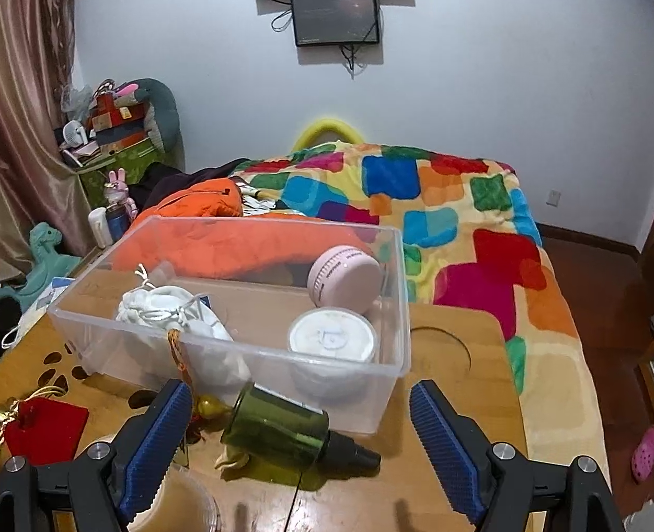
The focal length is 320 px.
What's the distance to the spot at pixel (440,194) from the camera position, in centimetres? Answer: 70.1 centimetres.
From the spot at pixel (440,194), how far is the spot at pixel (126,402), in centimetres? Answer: 70.6 centimetres.
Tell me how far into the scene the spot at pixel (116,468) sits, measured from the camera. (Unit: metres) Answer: 0.053 metres.
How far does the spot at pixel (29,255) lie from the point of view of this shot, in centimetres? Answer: 126.3 centimetres.
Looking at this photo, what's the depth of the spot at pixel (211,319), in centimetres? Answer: 23.1 centimetres.
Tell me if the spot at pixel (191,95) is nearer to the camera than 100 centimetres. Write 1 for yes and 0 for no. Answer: 0
